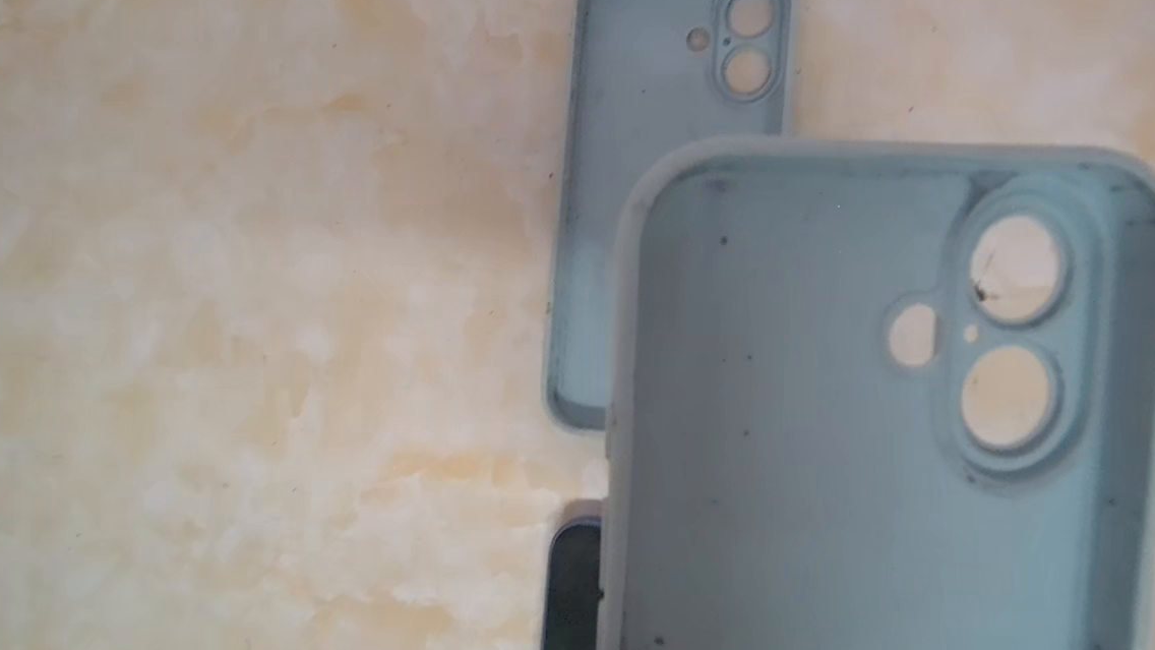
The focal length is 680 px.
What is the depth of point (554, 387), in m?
0.234
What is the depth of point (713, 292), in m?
0.092
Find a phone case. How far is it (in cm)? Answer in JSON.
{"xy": [876, 585], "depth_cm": 9.8}
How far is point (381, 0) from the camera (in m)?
0.259
